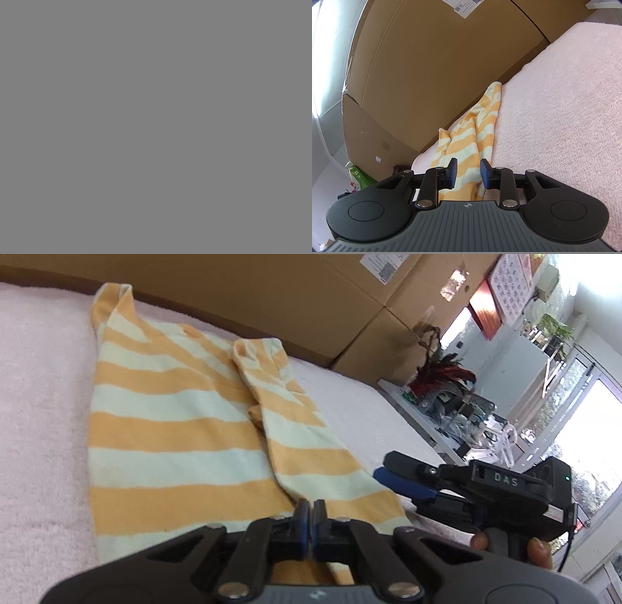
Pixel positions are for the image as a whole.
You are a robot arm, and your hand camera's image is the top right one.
The point at <372, 100> is how far from the camera in cm? Approx. 46.8 cm
Order the orange-and-cream fabric near <467, 147> and the point at <587, 163> by distance to the camera: which is closest? The point at <587, 163>
For the point at <381, 125> and the point at <446, 93>, how much farther from the camera is the first in cm? Approx. 13.4 cm
How far does the point at <560, 68> lie from the point of view of this shot in cm? Approx. 17.4 cm
Are the camera and the point at <347, 139> separated by more than 30 cm? Yes
Checking: how far is the point at <539, 159> from my camera right now in cm? Approx. 11.9 cm
What distance is there between the point at <381, 125> and the orange-and-cream fabric near <467, 147> in cm? Approx. 49.9 cm
